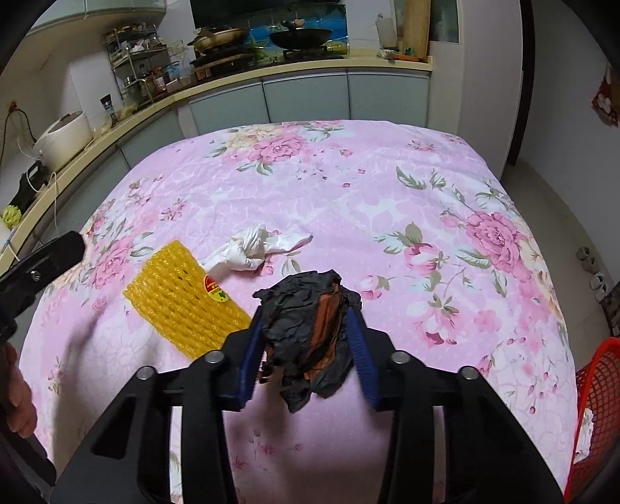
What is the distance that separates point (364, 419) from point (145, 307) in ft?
0.447

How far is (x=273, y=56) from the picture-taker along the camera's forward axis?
1.065 m

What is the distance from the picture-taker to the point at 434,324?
13.3 cm

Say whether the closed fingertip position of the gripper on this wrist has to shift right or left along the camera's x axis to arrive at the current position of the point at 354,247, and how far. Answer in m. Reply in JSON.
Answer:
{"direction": "right", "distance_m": 0.035}

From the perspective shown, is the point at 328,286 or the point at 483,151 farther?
the point at 483,151

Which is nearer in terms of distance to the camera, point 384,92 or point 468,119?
point 468,119

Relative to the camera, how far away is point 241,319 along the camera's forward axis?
13.5 cm

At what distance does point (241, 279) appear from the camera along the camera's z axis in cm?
17.7

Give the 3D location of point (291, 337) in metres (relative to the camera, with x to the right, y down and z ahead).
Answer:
(-0.007, 0.037, 0.101)

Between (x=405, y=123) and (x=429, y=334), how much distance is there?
111.1cm

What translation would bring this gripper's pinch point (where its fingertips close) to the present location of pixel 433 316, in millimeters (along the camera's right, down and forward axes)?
(80, 4, 7)

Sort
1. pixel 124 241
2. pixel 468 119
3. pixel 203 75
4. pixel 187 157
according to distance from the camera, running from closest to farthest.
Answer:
pixel 124 241
pixel 187 157
pixel 468 119
pixel 203 75

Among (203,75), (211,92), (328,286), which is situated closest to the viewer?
(328,286)

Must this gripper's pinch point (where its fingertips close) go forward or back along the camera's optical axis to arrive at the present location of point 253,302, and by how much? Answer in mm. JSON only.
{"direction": "forward", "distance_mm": 34}

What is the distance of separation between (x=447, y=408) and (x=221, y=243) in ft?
0.674

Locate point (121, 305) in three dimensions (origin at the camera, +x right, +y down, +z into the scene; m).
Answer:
(-0.177, 0.049, 0.171)

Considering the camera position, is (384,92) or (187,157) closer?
(187,157)

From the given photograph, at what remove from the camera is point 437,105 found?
76.9 centimetres

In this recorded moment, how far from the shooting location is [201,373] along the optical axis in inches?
2.61

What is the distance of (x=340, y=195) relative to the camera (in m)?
0.229

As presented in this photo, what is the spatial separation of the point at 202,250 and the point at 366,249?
14.4cm

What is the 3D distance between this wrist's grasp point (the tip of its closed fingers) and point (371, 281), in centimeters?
5.7

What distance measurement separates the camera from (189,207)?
0.254 m

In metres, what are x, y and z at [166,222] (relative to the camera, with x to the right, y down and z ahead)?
(-0.166, -0.038, 0.243)

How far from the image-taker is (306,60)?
0.777 meters

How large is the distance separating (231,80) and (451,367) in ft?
3.749

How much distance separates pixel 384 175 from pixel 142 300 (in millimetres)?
252
